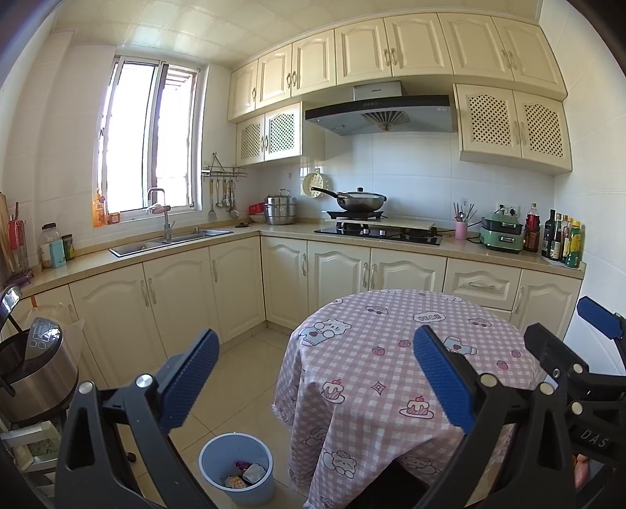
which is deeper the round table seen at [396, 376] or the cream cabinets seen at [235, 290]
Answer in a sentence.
From the camera's viewpoint, the farther of the round table seen at [396, 376] and the cream cabinets seen at [235, 290] is the cream cabinets.

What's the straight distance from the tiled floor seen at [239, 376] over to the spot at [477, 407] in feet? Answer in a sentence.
The actual distance between the tiled floor seen at [239, 376] and the spot at [477, 407] is close to 4.9 feet.

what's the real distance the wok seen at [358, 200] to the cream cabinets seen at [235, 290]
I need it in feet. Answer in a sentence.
Measured in 3D, the distance from the wok seen at [358, 200] to the cream cabinets seen at [235, 290] is 3.3 feet.

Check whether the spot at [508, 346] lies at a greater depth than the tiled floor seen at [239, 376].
no

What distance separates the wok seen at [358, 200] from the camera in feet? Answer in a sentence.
The z-distance from the camera to the wok seen at [358, 200] is 4.8 feet.

